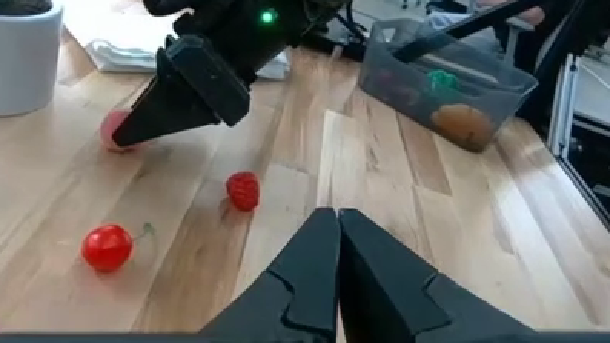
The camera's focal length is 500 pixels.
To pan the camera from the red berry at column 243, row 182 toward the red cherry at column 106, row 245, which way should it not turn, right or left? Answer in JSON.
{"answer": "right"}
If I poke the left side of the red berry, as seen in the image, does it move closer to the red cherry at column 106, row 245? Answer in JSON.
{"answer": "no"}
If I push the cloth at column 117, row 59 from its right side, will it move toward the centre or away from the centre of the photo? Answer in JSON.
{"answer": "away from the centre"}
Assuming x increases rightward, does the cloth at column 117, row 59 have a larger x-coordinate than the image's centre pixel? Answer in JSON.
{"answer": "no"}
